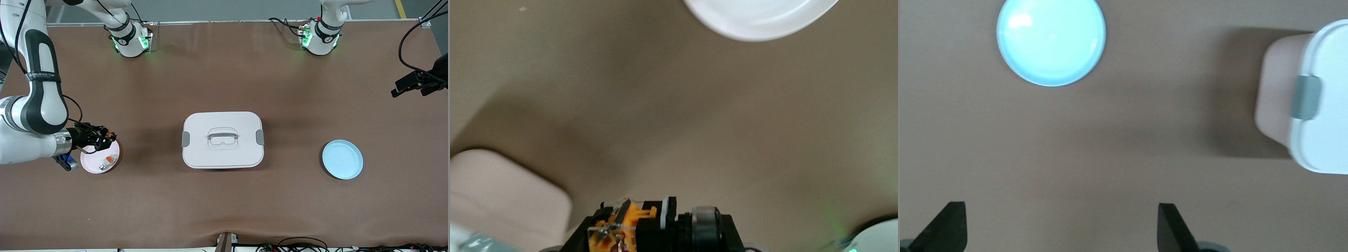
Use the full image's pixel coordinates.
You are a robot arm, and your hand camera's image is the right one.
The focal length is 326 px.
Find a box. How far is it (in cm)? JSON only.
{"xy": [1313, 100], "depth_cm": 48.0}
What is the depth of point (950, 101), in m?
0.590
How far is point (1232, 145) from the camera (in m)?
0.651
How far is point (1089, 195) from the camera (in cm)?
64.3
